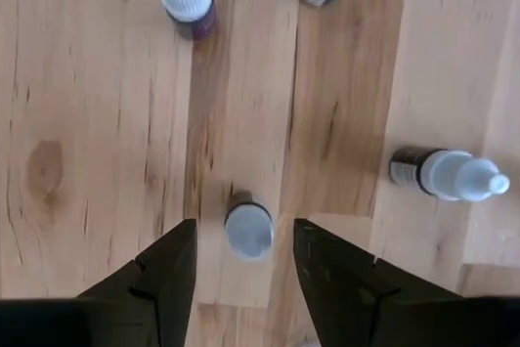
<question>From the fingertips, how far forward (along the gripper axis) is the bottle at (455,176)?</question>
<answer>0.5 cm</answer>
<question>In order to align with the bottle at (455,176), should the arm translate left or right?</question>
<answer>right</answer>
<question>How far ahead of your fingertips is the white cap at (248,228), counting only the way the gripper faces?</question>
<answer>0.8 cm</answer>
